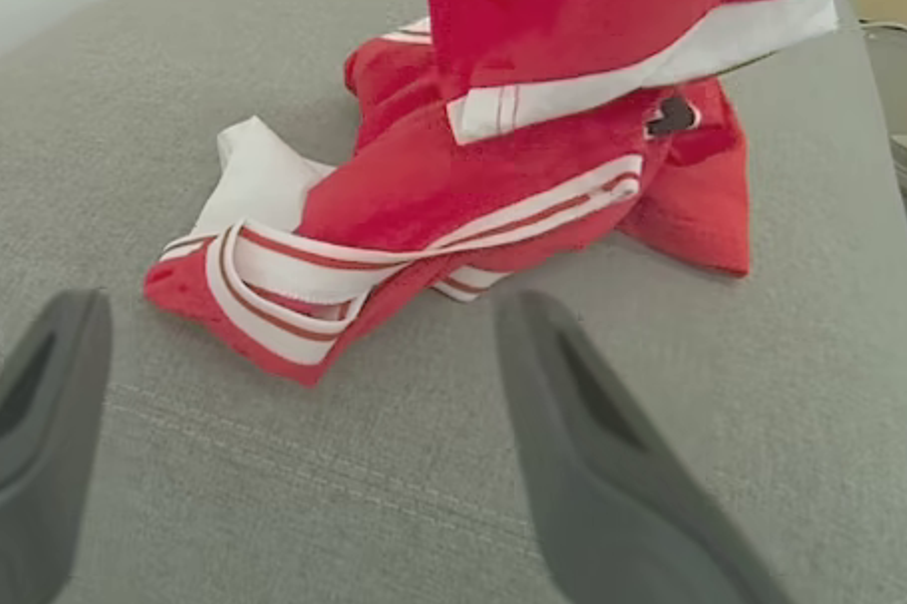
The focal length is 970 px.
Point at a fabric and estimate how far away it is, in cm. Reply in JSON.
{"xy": [433, 216], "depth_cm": 33.3}
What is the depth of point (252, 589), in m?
0.34
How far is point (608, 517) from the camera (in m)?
0.08
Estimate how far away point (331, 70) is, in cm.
51.9
